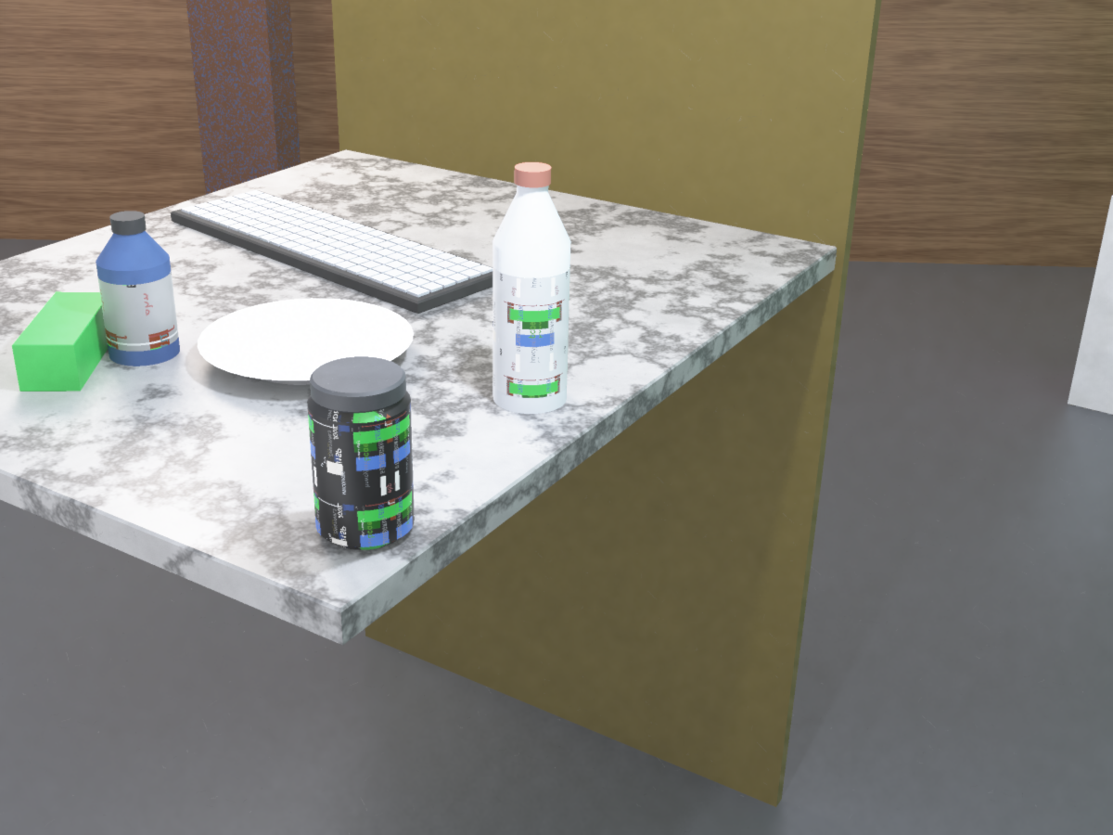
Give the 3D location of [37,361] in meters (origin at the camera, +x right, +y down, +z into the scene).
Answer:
(-0.452, -0.049, 1.141)

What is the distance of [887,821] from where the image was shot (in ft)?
6.270

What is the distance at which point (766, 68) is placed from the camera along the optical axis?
1.522m

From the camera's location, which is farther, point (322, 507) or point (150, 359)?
point (150, 359)

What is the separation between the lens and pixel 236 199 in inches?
63.77

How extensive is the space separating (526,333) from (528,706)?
1.162m

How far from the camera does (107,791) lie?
193.3 cm

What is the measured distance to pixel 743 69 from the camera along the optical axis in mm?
1537

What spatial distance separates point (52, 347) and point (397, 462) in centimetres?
40.9

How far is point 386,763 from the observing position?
2002 millimetres

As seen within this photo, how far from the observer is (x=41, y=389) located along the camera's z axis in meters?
1.153

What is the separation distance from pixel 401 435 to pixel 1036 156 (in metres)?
3.541

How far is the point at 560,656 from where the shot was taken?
2.056 metres

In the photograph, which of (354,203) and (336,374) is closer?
(336,374)

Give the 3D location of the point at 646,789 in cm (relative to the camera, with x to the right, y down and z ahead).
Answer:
(13.5, 55.6, 196.2)

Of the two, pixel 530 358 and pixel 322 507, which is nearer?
pixel 322 507

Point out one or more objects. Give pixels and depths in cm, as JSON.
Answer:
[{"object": "plate", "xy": [301, 338], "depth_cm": 126.4}, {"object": "jar", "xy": [361, 452], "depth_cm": 89.0}]

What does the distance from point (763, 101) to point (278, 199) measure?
603 millimetres
